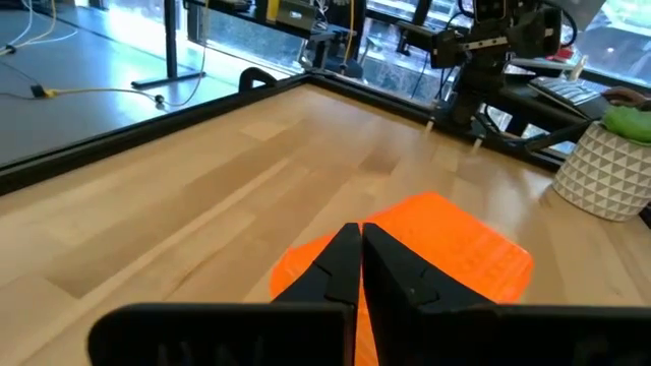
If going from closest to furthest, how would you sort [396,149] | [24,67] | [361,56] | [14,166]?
1. [14,166]
2. [396,149]
3. [24,67]
4. [361,56]

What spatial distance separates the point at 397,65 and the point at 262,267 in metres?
3.137

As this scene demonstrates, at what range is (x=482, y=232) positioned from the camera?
31.3 centimetres

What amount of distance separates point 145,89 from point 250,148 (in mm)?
2666

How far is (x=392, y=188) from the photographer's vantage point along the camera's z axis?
0.467 m

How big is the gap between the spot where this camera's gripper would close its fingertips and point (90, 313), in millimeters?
223

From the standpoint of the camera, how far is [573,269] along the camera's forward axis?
400 millimetres

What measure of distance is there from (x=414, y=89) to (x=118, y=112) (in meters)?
2.450

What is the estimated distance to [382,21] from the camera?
3.124m

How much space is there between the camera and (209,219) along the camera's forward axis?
332 millimetres

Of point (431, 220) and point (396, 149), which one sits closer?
point (431, 220)

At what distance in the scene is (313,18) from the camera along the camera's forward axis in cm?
186.5

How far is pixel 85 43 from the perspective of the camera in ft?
10.445

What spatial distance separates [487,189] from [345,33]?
6.671 feet

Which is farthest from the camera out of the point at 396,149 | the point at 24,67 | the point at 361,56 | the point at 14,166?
the point at 361,56

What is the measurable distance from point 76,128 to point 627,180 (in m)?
2.474

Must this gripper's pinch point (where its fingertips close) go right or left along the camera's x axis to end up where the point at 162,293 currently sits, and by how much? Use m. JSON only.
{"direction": "left", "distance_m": 0.138}

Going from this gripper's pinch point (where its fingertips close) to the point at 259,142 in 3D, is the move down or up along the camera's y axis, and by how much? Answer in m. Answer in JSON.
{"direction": "up", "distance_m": 0.084}

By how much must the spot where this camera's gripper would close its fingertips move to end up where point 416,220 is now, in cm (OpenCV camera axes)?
(7.3, 1.3, 20.1)

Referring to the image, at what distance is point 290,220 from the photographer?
35.9cm

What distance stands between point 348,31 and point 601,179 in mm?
2088

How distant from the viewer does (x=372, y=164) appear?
1.694 feet

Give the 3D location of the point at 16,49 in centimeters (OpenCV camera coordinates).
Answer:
(-256.1, -112.6, 268.7)

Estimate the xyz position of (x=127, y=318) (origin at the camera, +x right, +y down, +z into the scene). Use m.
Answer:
(-0.021, 0.014, 0.035)

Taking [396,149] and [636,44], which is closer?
[396,149]

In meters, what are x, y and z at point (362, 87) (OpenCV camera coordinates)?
(0.084, -0.242, 0.809)

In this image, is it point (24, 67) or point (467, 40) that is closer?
point (467, 40)
